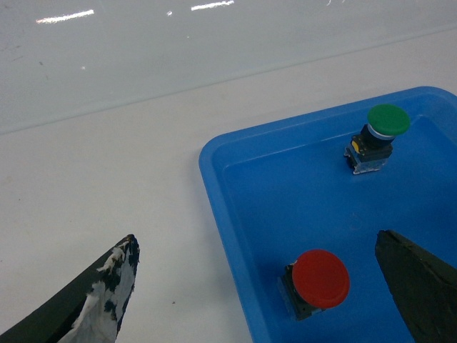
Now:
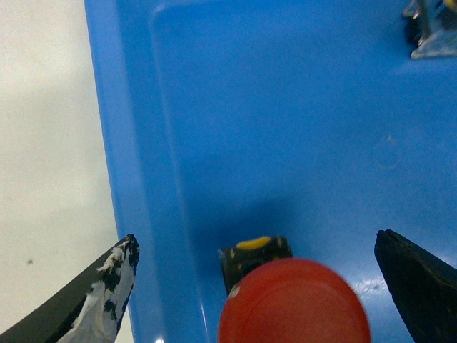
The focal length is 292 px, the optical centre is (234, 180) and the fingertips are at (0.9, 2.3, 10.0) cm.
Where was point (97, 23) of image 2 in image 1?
[205, 173]
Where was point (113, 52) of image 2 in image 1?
[214, 184]
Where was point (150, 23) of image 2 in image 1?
[222, 173]
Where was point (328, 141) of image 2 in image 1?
[322, 219]
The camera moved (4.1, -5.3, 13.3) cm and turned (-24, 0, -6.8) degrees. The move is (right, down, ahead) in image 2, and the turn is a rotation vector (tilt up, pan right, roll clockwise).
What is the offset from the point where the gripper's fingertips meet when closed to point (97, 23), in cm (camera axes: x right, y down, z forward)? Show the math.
In image 1: (205, 173)
Lens distortion: small
With the camera's turn undone = (205, 173) rotated by (24, 0, 6.8) degrees = (211, 38)
Disparity in x = 211 - 97 = 114 px
Pixels from centre = 211 - 234 = -23 px
Depth = (focal length * move right - pixels from centre * move ahead) / disparity = (292 * 4.1 - (-23) * 13.3) / 114 = (1197.2 - (-305.9)) / 114 = 1503.1 / 114 = 13.2 cm
Right of the camera = (x - centre x) * depth / focal length = (97 - 234) * 13.2 / 292 = -6.2 cm
Down from the camera = (y - centre y) * depth / focal length = (23 - 180) * 13.2 / 292 = -7.1 cm
Offset = (right, down, depth) - fingertips = (-6.2, -7.1, 13.2) - (0.9, 2.3, 10.0) = (-7.1, -9.4, 3.2) cm
Between the fingers? no
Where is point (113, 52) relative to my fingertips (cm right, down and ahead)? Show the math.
In image 1: (214, 184)
Lens distortion: small
With the camera's turn undone = (214, 184) rotated by (24, 0, 6.8) degrees = (220, 52)
Disparity in x = 220 - 113 = 107 px
Pixels from centre = 220 - 234 = -14 px
Depth = (focal length * move right - pixels from centre * move ahead) / disparity = (292 * 4.1 - (-14) * 13.3) / 107 = (1197.2 - (-186.2)) / 107 = 1383.4 / 107 = 12.9 cm
Right of the camera ~ -5.5 cm
Down from the camera ~ -5.8 cm
Offset = (right, down, depth) - fingertips = (-5.5, -5.8, 12.9) - (0.9, 2.3, 10.0) = (-6.4, -8.1, 2.9) cm
Between the fingers? no
